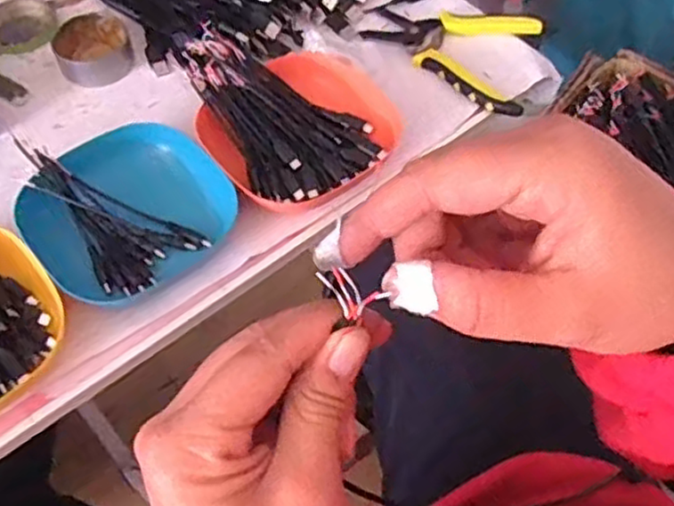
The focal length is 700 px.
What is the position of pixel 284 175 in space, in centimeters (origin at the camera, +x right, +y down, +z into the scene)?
(-3.8, -5.5, 50.6)

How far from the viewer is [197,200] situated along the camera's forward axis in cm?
51.1

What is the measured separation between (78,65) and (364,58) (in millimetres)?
245

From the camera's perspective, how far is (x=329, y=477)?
23.0 centimetres

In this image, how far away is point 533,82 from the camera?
595 millimetres

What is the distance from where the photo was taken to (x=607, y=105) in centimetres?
62.9

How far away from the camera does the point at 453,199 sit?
0.22 metres

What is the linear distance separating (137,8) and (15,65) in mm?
118

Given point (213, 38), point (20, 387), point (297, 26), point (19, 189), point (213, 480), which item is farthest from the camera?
point (297, 26)

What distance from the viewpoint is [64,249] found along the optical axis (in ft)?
1.60

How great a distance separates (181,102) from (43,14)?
18.3cm

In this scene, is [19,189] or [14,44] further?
[14,44]

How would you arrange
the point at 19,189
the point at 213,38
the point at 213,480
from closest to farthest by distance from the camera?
the point at 213,480
the point at 19,189
the point at 213,38

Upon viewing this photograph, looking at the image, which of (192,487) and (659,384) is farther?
(659,384)

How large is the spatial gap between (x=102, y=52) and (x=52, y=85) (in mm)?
52

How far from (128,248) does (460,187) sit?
0.34 metres

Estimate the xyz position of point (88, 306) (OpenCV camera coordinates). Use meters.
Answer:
(-0.164, 0.035, 0.465)

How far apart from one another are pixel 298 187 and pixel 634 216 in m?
0.31

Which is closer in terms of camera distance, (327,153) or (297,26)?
(327,153)

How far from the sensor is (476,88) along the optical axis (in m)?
0.58

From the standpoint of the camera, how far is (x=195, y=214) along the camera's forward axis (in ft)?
1.66

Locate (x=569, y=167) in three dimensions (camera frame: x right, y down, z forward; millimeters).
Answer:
(69, -26, 210)

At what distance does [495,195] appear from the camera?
0.697 ft
